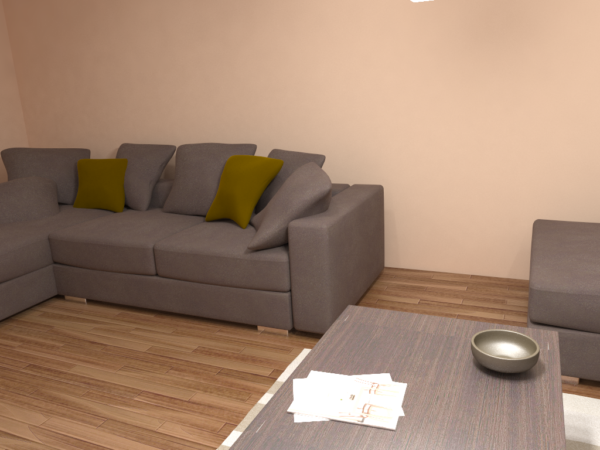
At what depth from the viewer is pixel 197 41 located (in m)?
4.63

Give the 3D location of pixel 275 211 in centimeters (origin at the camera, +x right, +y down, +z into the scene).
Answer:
(-15, -8, 319)

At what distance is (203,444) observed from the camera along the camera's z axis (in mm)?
2334

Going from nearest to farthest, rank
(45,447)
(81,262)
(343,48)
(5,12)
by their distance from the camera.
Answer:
(45,447) < (81,262) < (343,48) < (5,12)

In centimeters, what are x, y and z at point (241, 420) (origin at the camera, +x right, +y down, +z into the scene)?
(-28, 94, 249)

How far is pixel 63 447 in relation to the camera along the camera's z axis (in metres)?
2.37

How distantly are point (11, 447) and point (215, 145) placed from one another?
2.64 metres

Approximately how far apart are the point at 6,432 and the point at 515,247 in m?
3.49

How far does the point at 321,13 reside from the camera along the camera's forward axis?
4.12m

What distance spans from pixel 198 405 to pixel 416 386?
134cm

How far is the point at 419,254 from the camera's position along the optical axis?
430 centimetres

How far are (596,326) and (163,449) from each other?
82.7 inches

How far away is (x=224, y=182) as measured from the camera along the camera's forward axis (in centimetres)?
383

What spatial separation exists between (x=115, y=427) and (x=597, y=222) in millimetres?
3202

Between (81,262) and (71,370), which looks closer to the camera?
(71,370)

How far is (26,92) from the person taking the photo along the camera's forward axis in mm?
5646

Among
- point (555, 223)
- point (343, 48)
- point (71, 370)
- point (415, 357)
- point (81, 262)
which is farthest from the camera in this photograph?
point (343, 48)

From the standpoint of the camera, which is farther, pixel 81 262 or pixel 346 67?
pixel 346 67

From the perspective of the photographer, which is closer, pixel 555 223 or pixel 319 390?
pixel 319 390

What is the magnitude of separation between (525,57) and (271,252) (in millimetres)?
2240

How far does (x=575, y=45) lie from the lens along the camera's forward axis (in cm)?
348

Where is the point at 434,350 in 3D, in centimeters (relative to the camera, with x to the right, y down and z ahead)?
(50, 46, 192)

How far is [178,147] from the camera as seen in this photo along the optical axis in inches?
176
